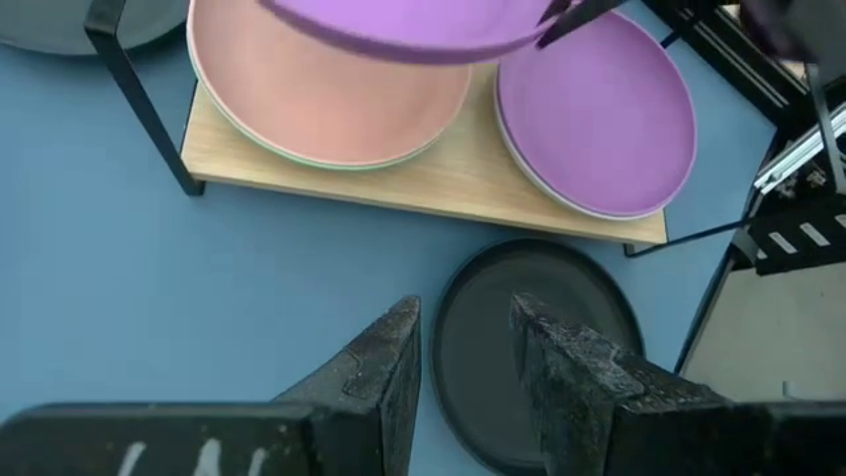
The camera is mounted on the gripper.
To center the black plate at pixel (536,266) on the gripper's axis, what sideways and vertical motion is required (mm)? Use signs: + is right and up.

[88, -98]

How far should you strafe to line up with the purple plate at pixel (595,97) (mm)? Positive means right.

144

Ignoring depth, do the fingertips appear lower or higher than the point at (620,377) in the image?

higher

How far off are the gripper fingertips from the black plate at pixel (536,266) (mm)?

292

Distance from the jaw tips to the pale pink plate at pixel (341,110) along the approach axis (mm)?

238

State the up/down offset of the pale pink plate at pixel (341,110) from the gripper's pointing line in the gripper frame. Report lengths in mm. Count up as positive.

39

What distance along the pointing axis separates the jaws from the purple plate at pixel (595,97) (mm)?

318

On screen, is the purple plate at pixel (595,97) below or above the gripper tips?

above

